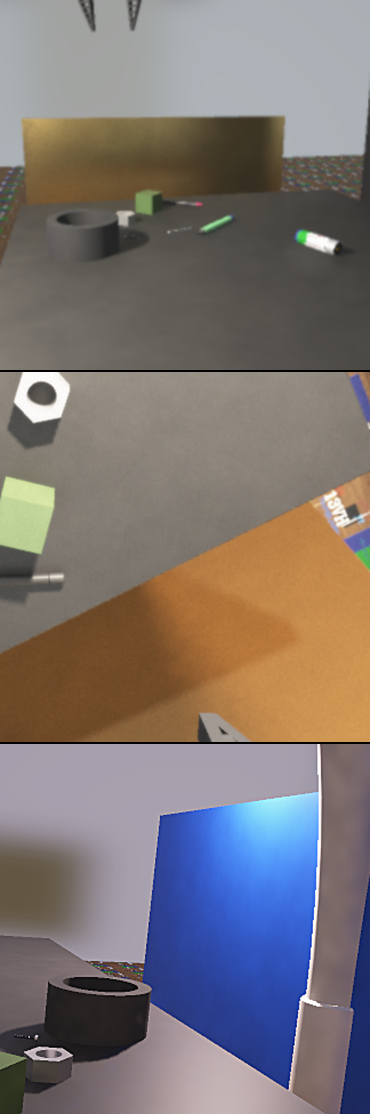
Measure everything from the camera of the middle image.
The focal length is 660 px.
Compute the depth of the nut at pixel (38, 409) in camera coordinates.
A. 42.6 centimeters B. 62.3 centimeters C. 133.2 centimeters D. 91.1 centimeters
A
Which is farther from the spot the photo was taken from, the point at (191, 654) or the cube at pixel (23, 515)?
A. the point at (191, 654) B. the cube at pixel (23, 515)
A
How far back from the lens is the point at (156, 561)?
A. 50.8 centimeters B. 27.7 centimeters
A
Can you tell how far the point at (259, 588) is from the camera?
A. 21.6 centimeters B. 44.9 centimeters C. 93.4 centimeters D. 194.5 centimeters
C
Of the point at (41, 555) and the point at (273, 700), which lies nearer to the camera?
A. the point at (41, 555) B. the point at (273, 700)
A
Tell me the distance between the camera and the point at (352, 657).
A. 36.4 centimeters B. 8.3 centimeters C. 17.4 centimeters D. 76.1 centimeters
D
